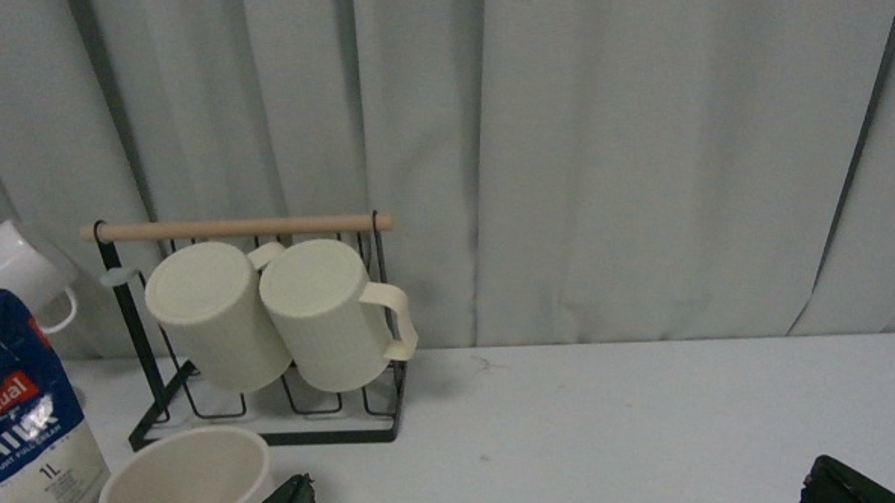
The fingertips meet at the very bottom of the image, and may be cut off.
how far ahead of the gripper tips is the milk along its axis
(in cm) Format: JSON

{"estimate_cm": 16.6}

Please report the left/right offset of the cup from the gripper. (in cm) Format: JSON Positive means left.

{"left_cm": 20.8}

Report the horizontal and vertical correction that brings the gripper in line with the milk. (in cm) Format: JSON Positive means left and down.

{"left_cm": 24.7, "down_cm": 15.7}

How far does the hand need to go straight ahead to be even with the cup (cm)? Format: JSON

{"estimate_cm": 21.9}

